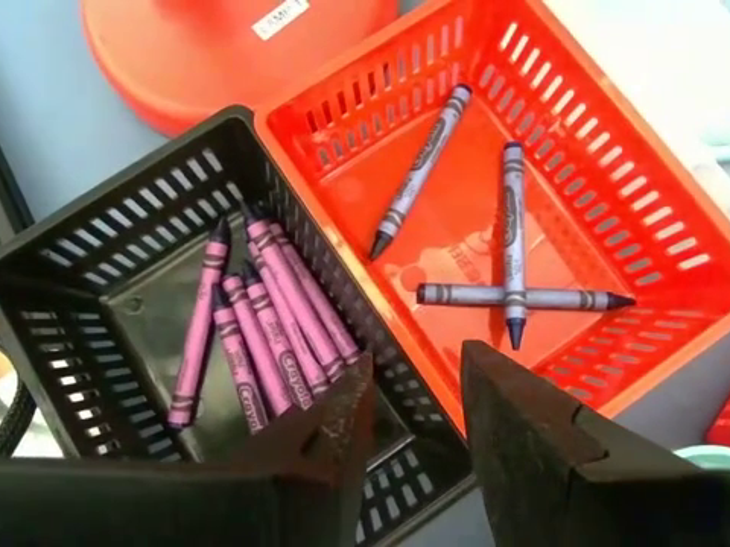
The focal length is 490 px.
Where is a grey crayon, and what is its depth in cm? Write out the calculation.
Location: (450, 114)
Endpoints: (371, 259), (466, 86)
Size in pixels = √((466 − 371)² + (259 − 86)²) = 197 px
Real size ≈ 9.2 cm
Distance from the camera = focal length × real size ÷ size in pixels = 490 × 9.2 ÷ 197 = 22.9 cm
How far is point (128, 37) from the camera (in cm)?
20.2
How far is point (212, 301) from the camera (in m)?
0.21
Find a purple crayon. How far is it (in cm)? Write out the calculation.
Location: (218, 245)
Endpoints: (177, 427), (224, 219)
Size in pixels = √((224 − 177)² + (427 − 219)²) = 213 px
Real size ≈ 9.1 cm
Distance from the camera = focal length × real size ÷ size in pixels = 490 × 9.1 ÷ 213 = 20.9 cm
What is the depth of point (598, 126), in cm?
18.3
